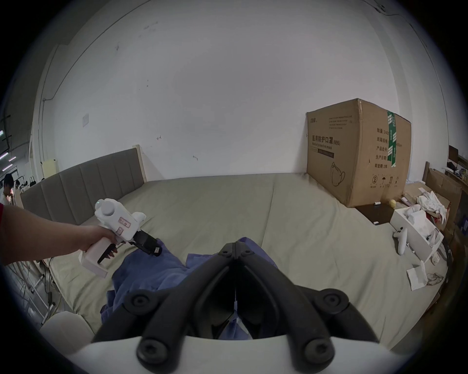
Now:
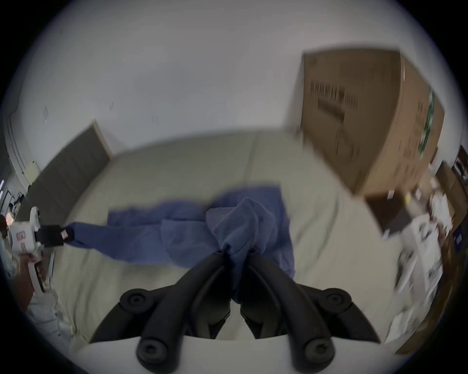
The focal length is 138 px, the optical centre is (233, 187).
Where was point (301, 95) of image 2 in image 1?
[306, 147]
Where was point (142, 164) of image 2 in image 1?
[186, 188]
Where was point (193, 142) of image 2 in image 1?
[227, 178]
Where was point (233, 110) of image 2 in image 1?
[257, 159]
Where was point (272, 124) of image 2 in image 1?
[285, 170]
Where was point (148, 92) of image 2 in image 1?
[194, 135]
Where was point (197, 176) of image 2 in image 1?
[238, 196]
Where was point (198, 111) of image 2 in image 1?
[231, 156]
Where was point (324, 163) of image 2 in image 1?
[324, 189]
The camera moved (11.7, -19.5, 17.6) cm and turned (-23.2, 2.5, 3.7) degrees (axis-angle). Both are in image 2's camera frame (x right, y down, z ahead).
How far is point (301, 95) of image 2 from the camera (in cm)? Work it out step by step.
Same point in image 1: (306, 147)
Lens distortion: too large to triangulate
Depth by eye ~ 62.5 cm
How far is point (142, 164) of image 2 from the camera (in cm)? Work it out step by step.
Same point in image 1: (186, 188)
Lens distortion: too large to triangulate
Depth by eye ~ 62.3 cm
